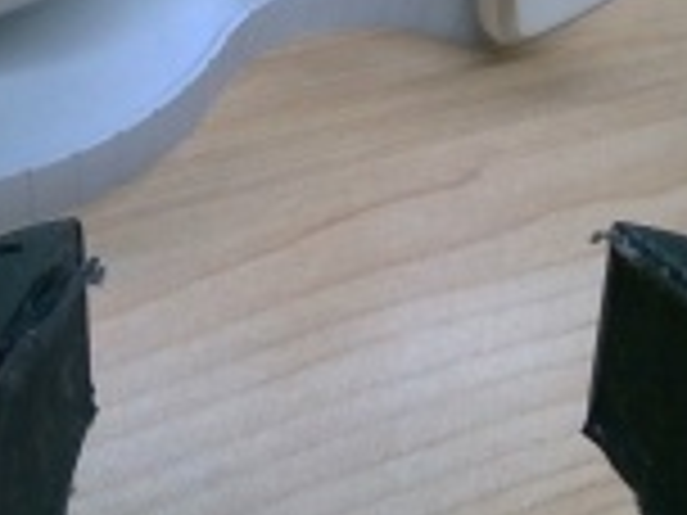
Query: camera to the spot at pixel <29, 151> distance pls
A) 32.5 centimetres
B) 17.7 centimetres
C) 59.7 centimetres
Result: B)
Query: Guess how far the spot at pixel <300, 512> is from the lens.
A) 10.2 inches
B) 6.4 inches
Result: B)
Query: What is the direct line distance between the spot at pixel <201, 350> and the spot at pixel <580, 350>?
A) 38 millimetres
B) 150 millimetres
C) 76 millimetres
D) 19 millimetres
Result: C)
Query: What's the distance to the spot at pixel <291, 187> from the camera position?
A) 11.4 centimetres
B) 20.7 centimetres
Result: B)
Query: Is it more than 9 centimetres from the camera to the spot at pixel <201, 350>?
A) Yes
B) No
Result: A)
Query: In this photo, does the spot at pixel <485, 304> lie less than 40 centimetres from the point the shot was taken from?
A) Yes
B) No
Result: A)
